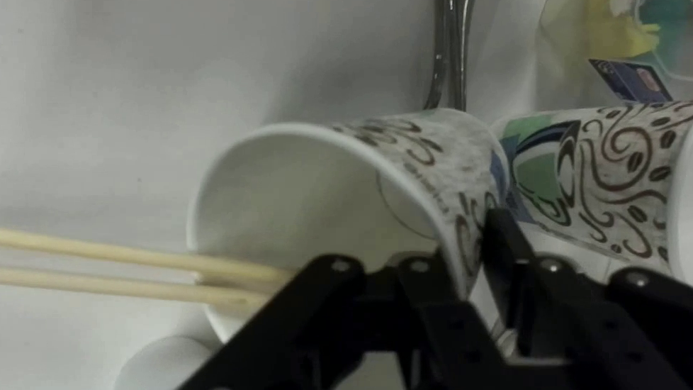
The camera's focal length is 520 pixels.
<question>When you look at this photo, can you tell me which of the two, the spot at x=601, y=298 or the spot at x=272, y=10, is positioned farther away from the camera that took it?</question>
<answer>spot at x=272, y=10</answer>
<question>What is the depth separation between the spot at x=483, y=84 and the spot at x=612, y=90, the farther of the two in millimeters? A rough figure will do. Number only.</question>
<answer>46</answer>
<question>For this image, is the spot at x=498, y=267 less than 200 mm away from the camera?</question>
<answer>Yes.</answer>
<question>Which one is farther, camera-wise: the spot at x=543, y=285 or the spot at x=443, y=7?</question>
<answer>spot at x=443, y=7</answer>
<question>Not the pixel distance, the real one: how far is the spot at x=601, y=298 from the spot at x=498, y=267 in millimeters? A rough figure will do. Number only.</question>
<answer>33</answer>
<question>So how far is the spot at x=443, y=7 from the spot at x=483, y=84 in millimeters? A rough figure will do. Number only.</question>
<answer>50</answer>
